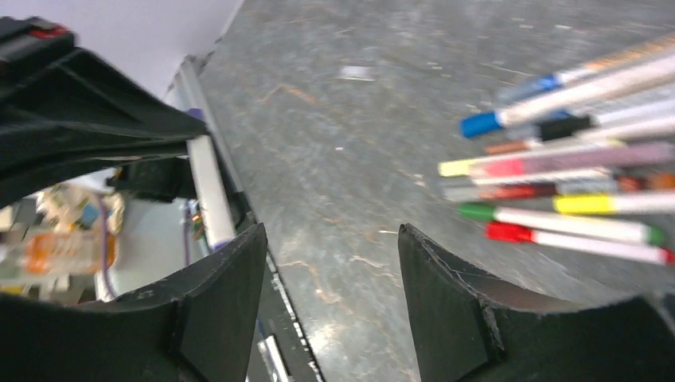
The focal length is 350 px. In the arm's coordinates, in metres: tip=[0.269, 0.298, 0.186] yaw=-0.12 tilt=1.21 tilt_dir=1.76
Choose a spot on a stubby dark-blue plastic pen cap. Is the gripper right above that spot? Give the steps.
Stubby dark-blue plastic pen cap: pixel (481, 123)
Spot straight below the gripper: (468, 246)
Offset right in the image ~ 0.024 m
Offset up in the image ~ 0.097 m
Image right, in the arm's axes = (cos(yaw), sin(yaw)) = (cos(-0.12), sin(-0.12)) = (0.993, -0.120)
Image up, in the arm's axes = (-sin(yaw), cos(yaw)) = (0.120, 0.993)
Move = offset right * image right + offset up * image up = 0.024 * (0.993, -0.120) + 0.097 * (0.120, 0.993) = (0.035, 0.093) m
New position = tip + move = (0.269, 0.298) + (0.035, 0.093) = (0.304, 0.391) m
Distance to move = sqrt(0.035**2 + 0.093**2) = 0.099 m
Lined up (within 0.02 m)? 0.099 >= 0.02, so no
